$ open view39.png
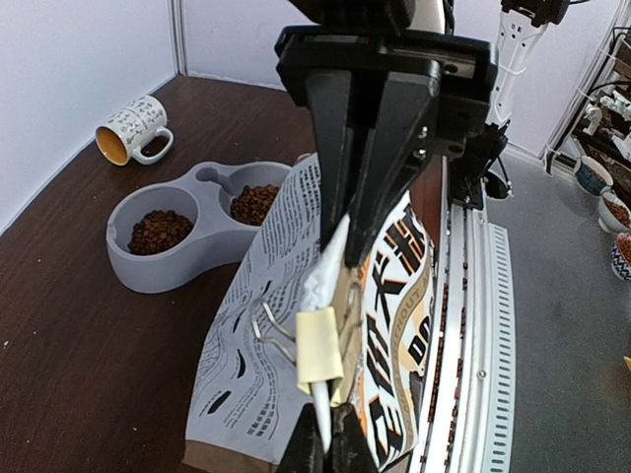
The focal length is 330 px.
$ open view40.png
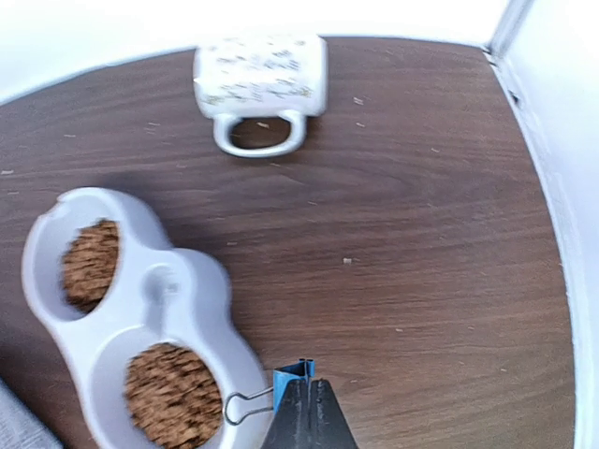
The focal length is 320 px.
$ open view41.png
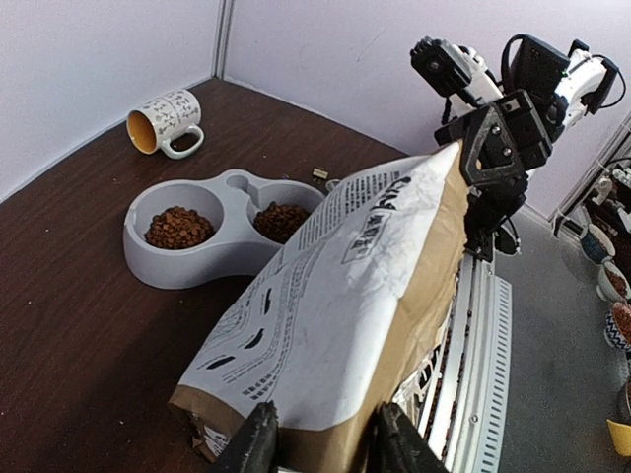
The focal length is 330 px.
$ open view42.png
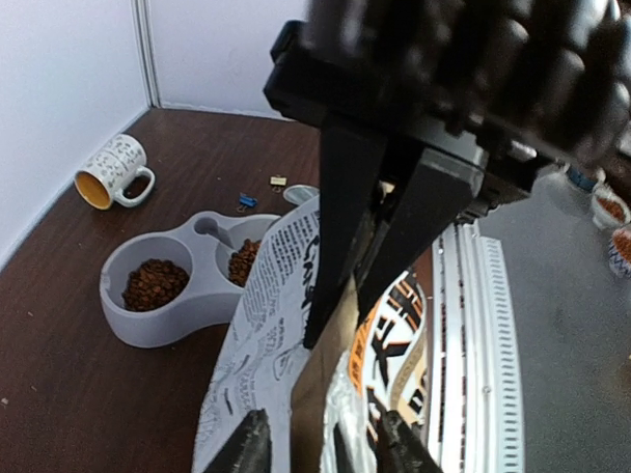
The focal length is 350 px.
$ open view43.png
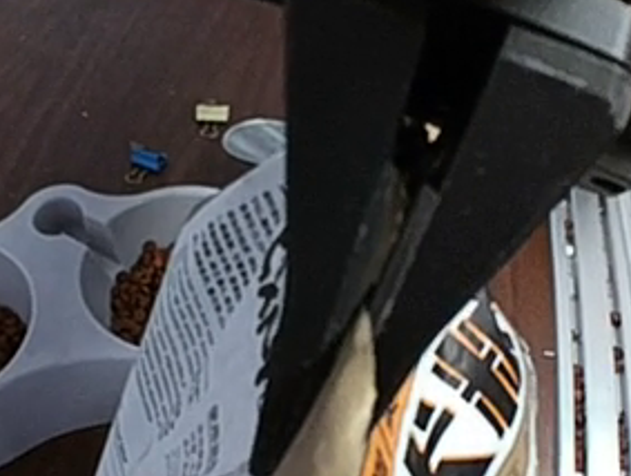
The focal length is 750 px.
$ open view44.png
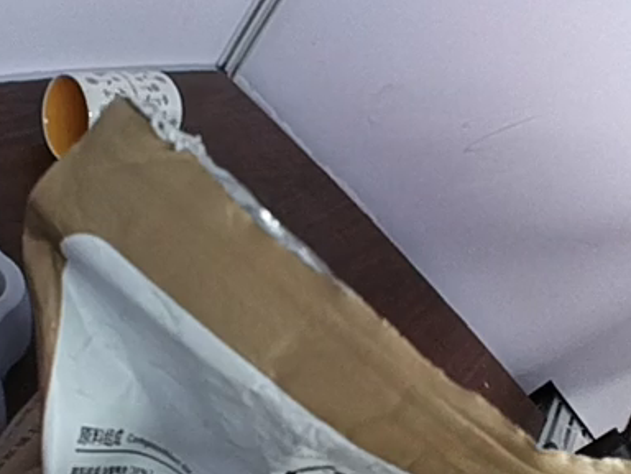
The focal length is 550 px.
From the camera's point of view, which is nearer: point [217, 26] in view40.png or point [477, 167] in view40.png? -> point [477, 167] in view40.png
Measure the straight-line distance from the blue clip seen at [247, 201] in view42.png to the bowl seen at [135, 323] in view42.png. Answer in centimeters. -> 28.3
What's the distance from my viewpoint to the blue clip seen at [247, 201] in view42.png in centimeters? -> 57.4
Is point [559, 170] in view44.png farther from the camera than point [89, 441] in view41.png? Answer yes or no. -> yes
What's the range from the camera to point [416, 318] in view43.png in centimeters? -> 10.6
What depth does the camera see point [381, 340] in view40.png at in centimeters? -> 25.6
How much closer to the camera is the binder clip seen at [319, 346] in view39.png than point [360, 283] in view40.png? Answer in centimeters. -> 18.7
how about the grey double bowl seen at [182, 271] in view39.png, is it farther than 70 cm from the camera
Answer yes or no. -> no
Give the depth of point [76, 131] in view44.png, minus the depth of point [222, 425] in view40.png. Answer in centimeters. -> 28.6
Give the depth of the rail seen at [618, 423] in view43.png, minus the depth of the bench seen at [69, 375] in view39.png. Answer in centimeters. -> 14.3
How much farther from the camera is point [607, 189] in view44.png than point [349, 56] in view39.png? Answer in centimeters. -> 52.1
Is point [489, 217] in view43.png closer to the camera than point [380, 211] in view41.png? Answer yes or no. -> yes
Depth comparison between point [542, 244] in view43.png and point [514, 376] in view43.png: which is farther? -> point [542, 244] in view43.png
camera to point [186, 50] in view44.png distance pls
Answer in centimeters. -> 78.8
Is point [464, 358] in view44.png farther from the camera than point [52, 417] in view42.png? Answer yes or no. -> yes
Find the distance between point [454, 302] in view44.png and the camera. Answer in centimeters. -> 78.1
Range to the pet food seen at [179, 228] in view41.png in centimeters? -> 40.6
